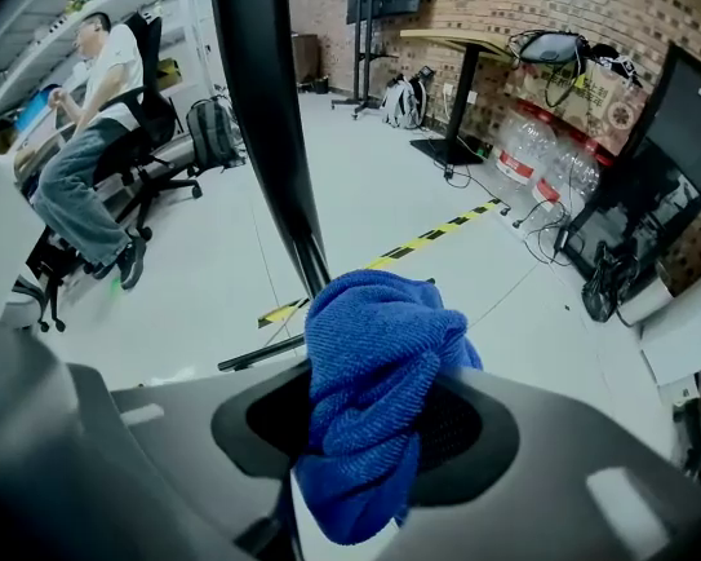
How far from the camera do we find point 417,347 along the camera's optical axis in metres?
0.078

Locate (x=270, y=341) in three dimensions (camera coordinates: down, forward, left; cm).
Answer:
(15.9, 48.0, 20.6)

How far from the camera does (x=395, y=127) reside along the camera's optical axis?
124.2 centimetres

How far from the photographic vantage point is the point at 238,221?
716mm

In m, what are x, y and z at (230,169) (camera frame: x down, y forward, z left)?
(-0.633, 0.956, 0.725)

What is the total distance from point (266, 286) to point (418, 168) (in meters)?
0.913

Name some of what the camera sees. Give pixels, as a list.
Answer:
- cloth [377,327]

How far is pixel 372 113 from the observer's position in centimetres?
146.0

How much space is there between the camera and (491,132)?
0.860 m

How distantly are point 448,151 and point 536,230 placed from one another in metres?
0.680

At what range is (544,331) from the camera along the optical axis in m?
0.429

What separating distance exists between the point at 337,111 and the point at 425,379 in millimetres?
2226

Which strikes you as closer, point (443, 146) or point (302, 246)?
point (302, 246)

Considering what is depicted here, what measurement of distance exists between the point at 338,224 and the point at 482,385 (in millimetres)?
673

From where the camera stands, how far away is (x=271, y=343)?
47.8 cm

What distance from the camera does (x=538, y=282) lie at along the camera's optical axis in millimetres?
513

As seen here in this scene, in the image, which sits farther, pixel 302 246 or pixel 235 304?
pixel 235 304

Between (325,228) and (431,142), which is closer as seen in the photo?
(325,228)
